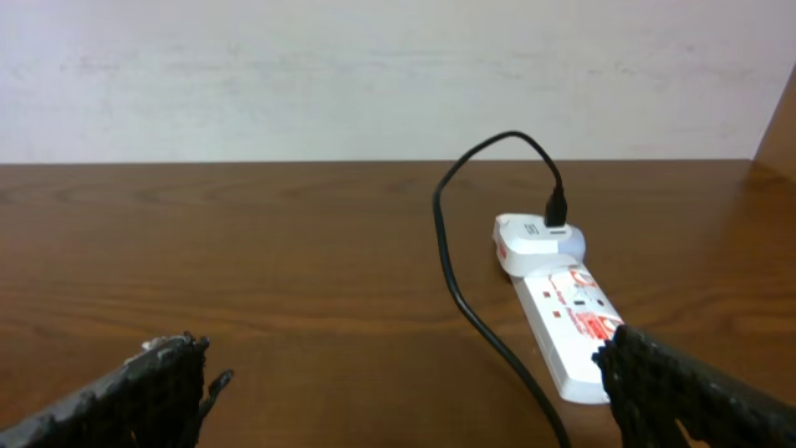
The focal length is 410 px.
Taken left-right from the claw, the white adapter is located 0.133 m right.
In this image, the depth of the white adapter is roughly 0.306 m.
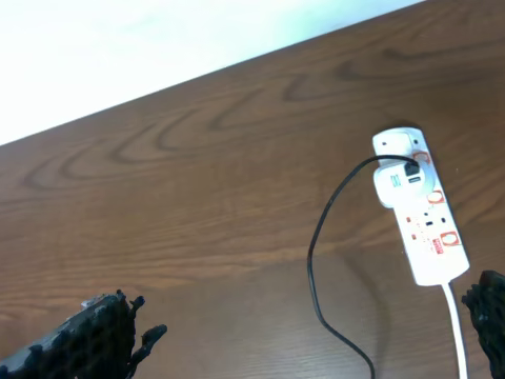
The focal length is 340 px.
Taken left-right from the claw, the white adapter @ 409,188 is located 0.141 m right.
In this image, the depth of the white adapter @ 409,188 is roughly 0.410 m.
